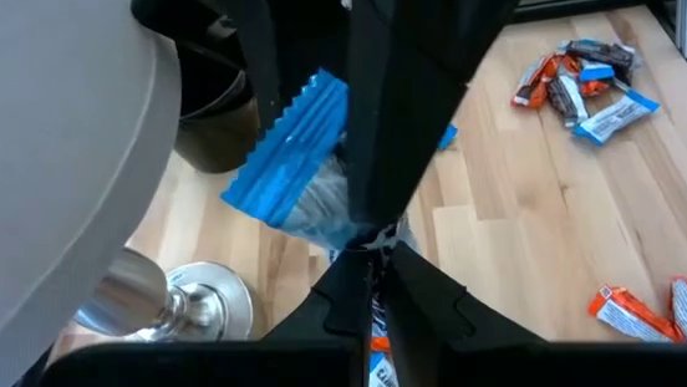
How far off is the light blue-and-white candy located at (300, 158) from whoever took this picture (cm)? Number only.
9.5

Distance of the spot at pixel (71, 217) relative to the light blue-and-white candy located at (300, 158) (cm)? Number only.
6.7

I need to know which of the spot at pixel (191, 214) and the spot at pixel (28, 212) is farther from the camera.
spot at pixel (191, 214)

In this picture, how far from the camera is the spot at pixel (489, 153) (cm)? Number only.
45.5

Which is the more faraway one, the spot at pixel (56, 26) or the spot at pixel (176, 105)?
spot at pixel (176, 105)

How much distance separates the camera from the spot at pixel (103, 312) (cm)? Number only.
26.5

Depth to the spot at pixel (71, 217), please. [cm] Number only.
10.8

